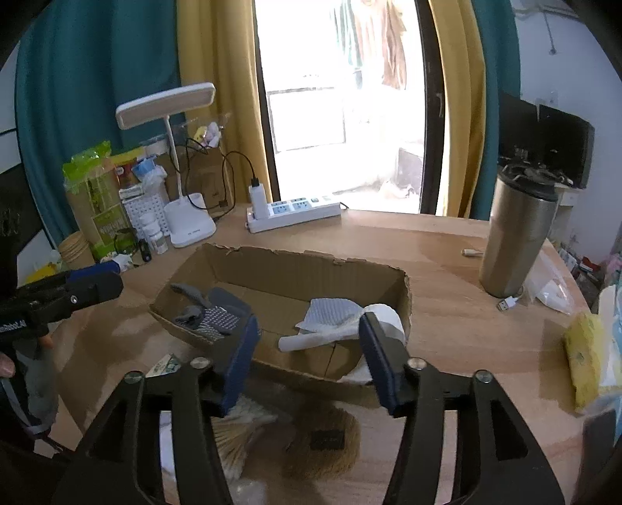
[request] Distance between the spot at pixel (326,181) and the spot at pixel (296,396) please
(Unit: centimetres)
[reply] 192.9 cm
[request] hey which is further back, the spot at pixel (229,210) or the spot at pixel (277,400)
[reply] The spot at pixel (229,210)
[request] Which is farther from the spot the photo was taken from, the spot at pixel (158,342) or the spot at pixel (357,392)?
[reply] The spot at pixel (158,342)
[request] How far apart, point to point, are the spot at pixel (277,400) and the spot at pixel (229,210)? (Unit: centimetres)
[reply] 44.0 cm
[request] What is the Euclidean distance between the spot at pixel (158,342) and the spot at pixel (357,392)? (Unit: centimetres)
[reply] 25.7 cm
